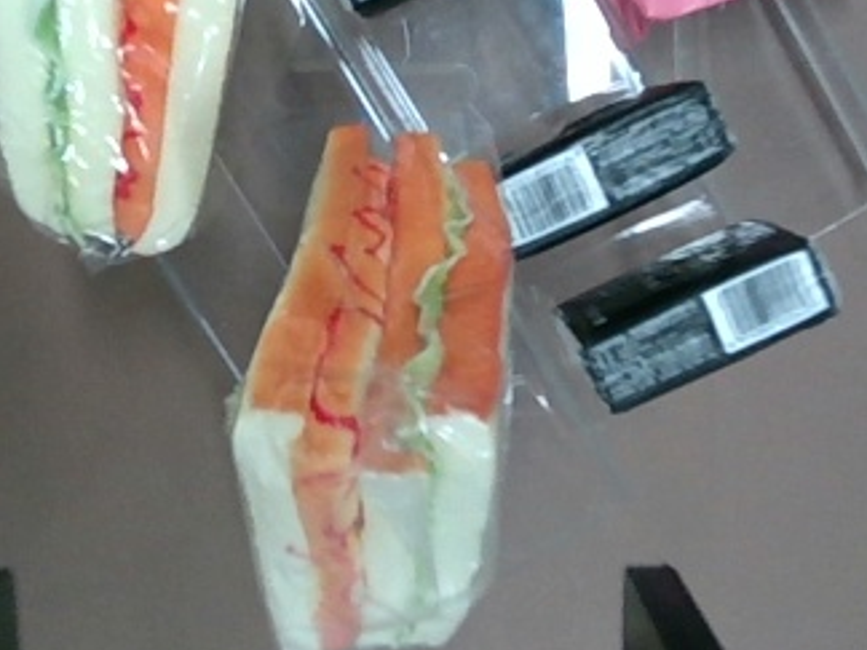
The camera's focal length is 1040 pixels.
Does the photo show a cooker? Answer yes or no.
No

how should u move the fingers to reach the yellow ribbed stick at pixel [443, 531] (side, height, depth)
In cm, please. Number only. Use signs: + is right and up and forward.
Can't see any yellow ribbed stick

